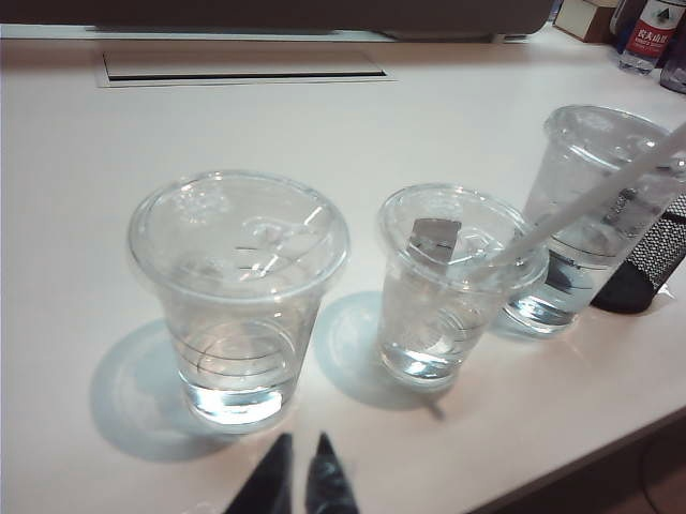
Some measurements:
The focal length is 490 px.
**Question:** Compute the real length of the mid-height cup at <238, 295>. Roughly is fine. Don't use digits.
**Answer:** twelve centimetres

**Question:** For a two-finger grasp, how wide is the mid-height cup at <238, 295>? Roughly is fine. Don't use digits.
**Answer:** nine centimetres

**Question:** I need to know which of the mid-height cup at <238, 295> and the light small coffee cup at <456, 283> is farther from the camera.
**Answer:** the light small coffee cup

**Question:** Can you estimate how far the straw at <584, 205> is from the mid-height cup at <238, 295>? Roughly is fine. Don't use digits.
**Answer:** sixteen centimetres

